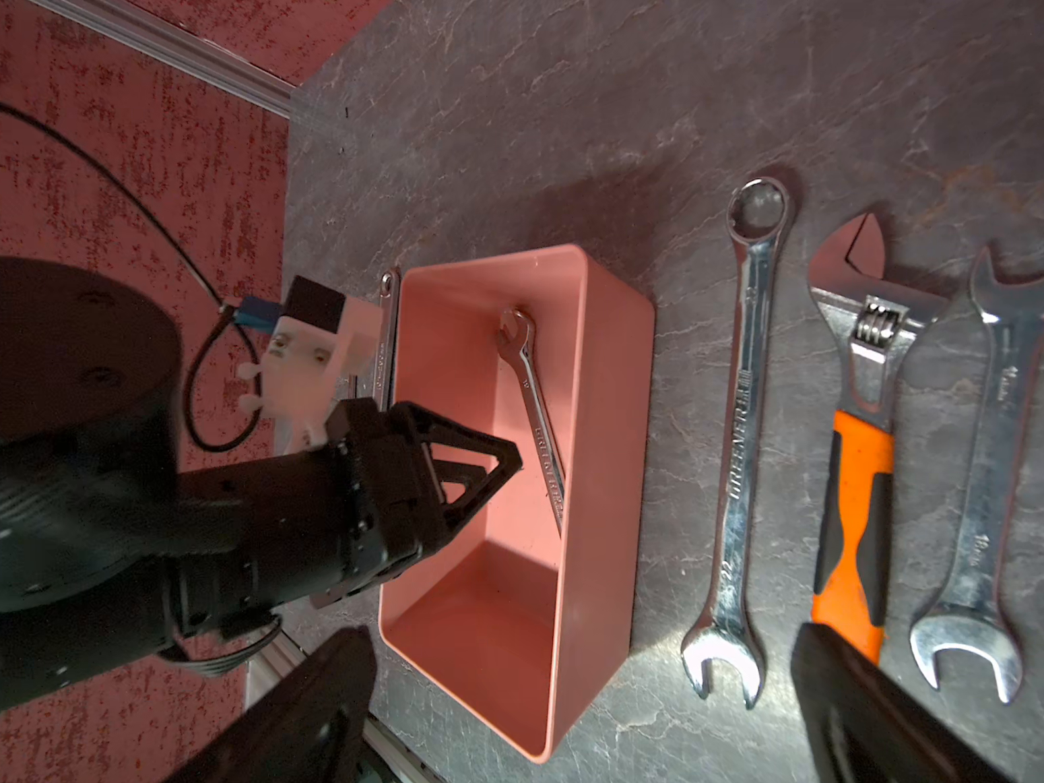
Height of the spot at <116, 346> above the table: 23.5 cm
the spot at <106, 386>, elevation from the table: 23.8 cm
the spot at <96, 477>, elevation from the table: 23.8 cm
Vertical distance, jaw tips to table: 17.6 cm
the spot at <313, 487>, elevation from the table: 17.1 cm
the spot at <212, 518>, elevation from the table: 21.1 cm
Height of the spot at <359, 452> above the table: 15.9 cm
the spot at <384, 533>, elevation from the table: 15.6 cm
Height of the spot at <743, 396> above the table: 0.0 cm
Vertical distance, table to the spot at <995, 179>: 0.0 cm
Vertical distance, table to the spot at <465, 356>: 3.7 cm
